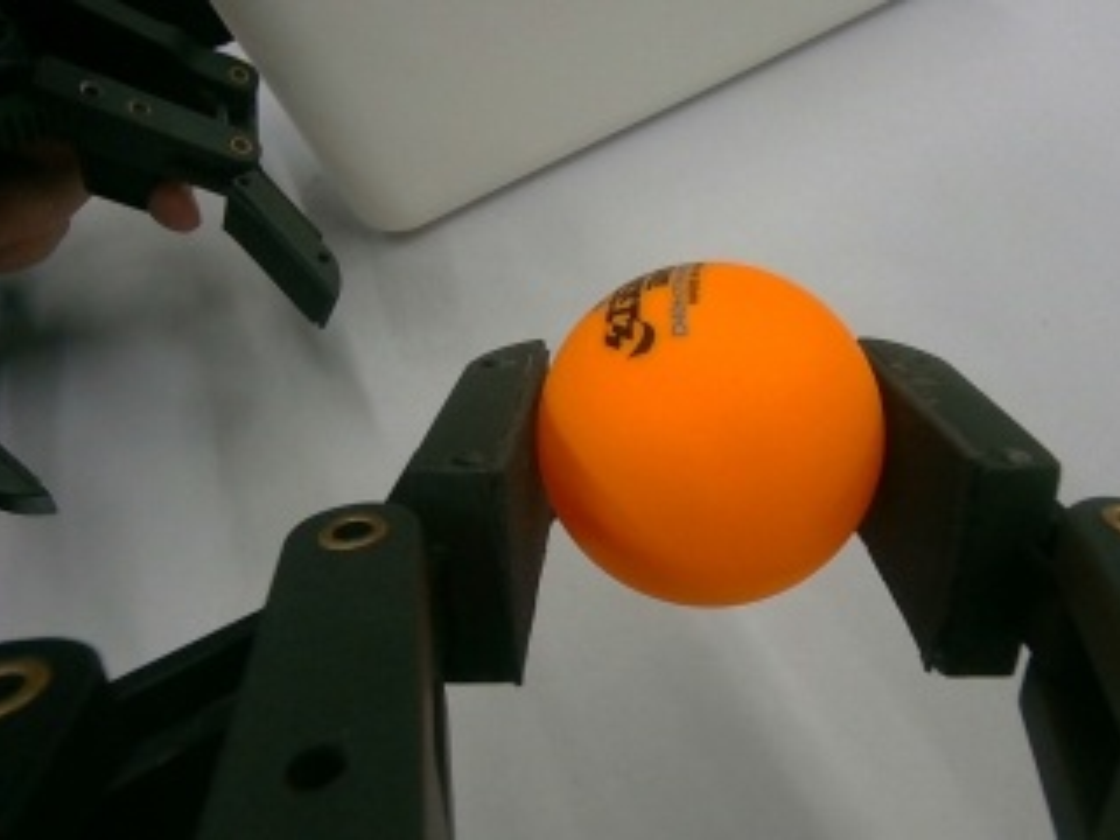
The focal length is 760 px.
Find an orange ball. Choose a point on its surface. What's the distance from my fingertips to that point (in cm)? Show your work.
Where the fingertips would meet: at (705, 478), depth ≈ 11.2 cm
Orange ball: at (712, 421), depth ≈ 8.2 cm
Forward = object depth - fingertip depth = 8.2 - 11.2 = -3.0 cm
Right of the fingertips ≈ -0.2 cm
Down from the fingertips ≈ -0.8 cm
Straight-line distance = √(forward² + right² + down²) = √((-3.0)² + (-0.2)² + (-0.8)²) = 3.1 cm
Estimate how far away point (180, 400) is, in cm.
24.6
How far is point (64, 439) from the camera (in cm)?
24.5
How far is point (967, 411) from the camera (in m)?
0.086
